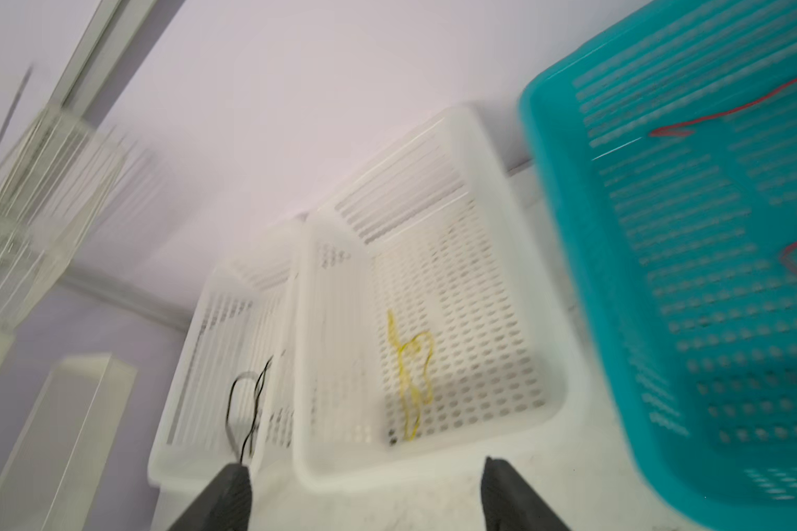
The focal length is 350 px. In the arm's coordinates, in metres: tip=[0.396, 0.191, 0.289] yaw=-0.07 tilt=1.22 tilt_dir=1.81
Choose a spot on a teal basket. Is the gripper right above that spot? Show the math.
Teal basket: pixel (735, 349)
Spot straight below the gripper: (587, 526)
Error right in the picture ≈ 0.132 m
Error up in the picture ≈ 0.094 m
Picture right, in the arm's axes = (cos(yaw), sin(yaw)) = (cos(-0.07), sin(-0.07)) = (0.998, -0.070)
Picture up, in the arm's axes = (-sin(yaw), cos(yaw)) = (0.070, 0.998)
Move = error right × picture right + error up × picture up = 0.132 × (0.998, -0.070) + 0.094 × (0.070, 0.998) = (0.138, 0.085) m
Goal = tip + move = (0.396, 0.191) + (0.138, 0.085) = (0.534, 0.276) m
Distance to move = √(0.138² + 0.085²) = 0.162 m
Lined up (within 0.02 m)? 0.162 ≥ 0.02, so no
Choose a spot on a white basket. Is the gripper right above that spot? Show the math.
White basket: pixel (418, 245)
Spot straight below the gripper: (587, 526)
Error right in the picture ≈ -0.101 m
Error up in the picture ≈ 0.308 m
Picture right, in the arm's axes = (cos(yaw), sin(yaw)) = (cos(-0.07), sin(-0.07)) = (0.998, -0.070)
Picture up, in the arm's axes = (-sin(yaw), cos(yaw)) = (0.070, 0.998)
Move = error right × picture right + error up × picture up = -0.101 × (0.998, -0.070) + 0.308 × (0.070, 0.998) = (-0.079, 0.314) m
Goal = tip + move = (0.396, 0.191) + (-0.079, 0.314) = (0.317, 0.505) m
Distance to move = √((-0.079)² + 0.314²) = 0.324 m
Lined up (within 0.02 m)? 0.324 ≥ 0.02, so no
